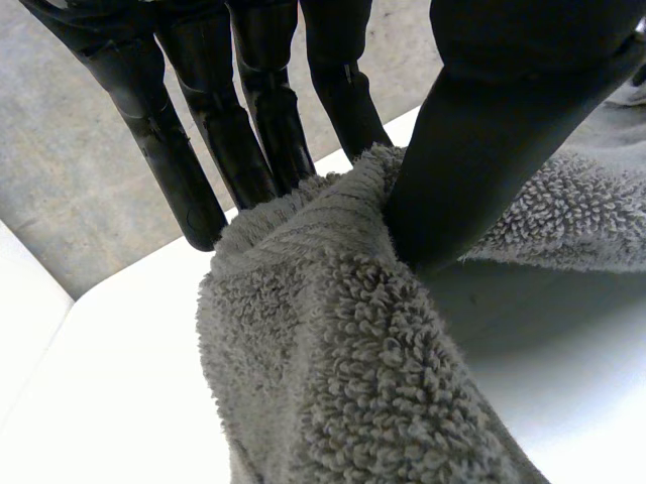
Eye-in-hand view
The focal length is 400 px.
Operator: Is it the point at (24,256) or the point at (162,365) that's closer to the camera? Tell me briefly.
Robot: It looks like the point at (162,365) is nearer.
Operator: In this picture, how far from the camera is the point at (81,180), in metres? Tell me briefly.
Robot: Its depth is about 0.614m.
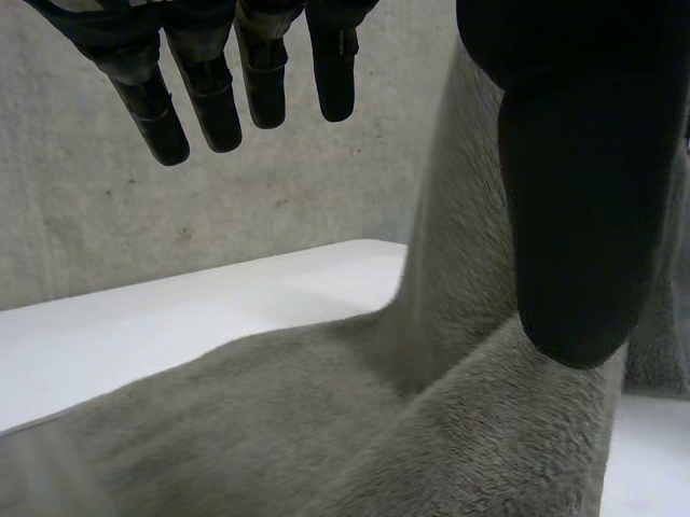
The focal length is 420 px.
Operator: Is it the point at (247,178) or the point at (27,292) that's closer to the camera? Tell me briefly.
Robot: It looks like the point at (27,292) is nearer.
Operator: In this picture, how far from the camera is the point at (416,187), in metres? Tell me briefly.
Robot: Its depth is about 1.157m.
